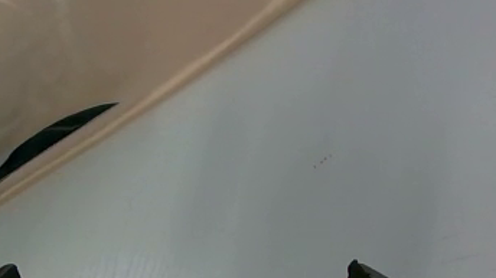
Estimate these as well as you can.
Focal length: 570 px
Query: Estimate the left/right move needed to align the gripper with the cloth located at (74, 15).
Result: Left: 8.4 centimetres
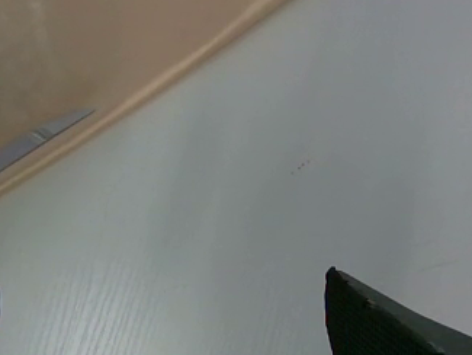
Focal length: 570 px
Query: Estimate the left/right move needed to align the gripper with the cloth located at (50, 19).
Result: Left: 8.5 centimetres
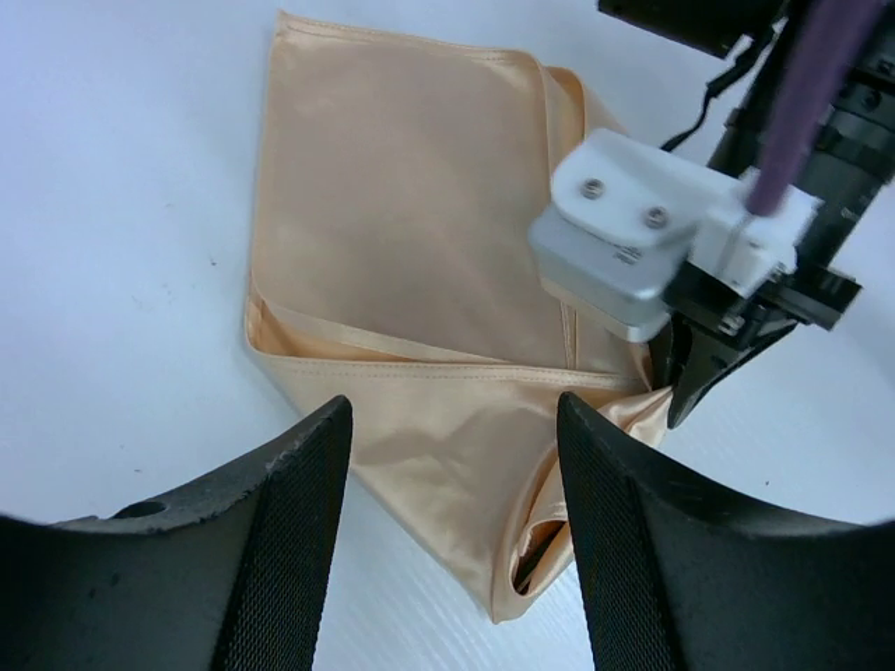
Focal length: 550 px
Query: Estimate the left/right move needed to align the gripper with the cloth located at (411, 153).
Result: Left: 2.1 centimetres
